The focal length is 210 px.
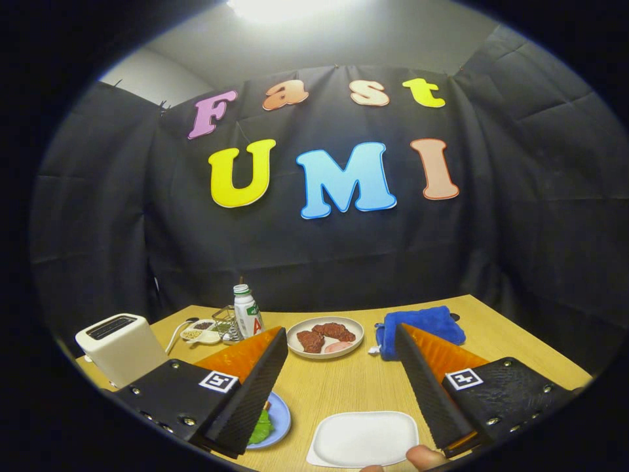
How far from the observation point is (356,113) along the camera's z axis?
73.8 centimetres

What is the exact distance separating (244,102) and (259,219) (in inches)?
28.08

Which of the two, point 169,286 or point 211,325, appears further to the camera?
point 169,286

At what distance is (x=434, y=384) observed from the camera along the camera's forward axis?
57 millimetres

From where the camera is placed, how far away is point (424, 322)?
1.278 feet

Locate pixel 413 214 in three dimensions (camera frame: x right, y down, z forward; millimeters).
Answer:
(346, -92, 696)

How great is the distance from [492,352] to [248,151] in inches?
42.88

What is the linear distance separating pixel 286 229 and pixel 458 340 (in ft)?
2.18

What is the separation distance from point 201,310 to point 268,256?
1.277 ft

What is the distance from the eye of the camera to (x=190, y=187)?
0.84 m

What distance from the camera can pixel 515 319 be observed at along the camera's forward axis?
0.50m

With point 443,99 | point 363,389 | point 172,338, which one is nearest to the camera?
point 363,389

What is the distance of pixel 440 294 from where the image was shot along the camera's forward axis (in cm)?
68.0

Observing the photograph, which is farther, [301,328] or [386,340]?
[301,328]

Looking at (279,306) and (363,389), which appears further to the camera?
(279,306)

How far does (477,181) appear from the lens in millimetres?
633

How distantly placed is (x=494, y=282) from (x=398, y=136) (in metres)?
0.78

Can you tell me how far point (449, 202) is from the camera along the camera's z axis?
2.193 ft

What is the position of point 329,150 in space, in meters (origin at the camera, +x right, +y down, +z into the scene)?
(0.050, -0.375, 0.761)

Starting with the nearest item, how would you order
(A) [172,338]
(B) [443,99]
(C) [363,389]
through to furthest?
(C) [363,389] → (A) [172,338] → (B) [443,99]

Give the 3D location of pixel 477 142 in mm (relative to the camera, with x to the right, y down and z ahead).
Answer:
(651, -462, 614)

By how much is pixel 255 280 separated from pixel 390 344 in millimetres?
572

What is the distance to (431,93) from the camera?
66.3 cm
